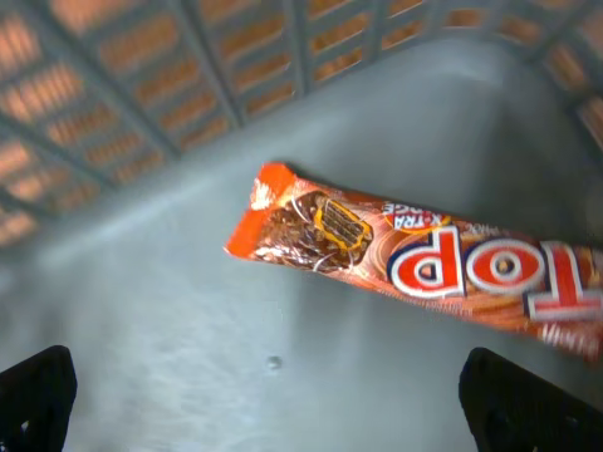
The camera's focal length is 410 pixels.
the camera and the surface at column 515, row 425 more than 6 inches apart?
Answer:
No.
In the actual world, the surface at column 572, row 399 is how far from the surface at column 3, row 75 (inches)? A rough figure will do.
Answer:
Approximately 6 inches.
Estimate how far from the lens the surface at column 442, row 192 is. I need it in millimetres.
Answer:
Approximately 209 millimetres.
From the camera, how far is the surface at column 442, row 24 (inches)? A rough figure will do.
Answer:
Approximately 8 inches.
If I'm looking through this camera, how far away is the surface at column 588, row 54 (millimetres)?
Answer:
Approximately 182 millimetres.
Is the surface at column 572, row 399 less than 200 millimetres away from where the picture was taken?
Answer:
Yes.
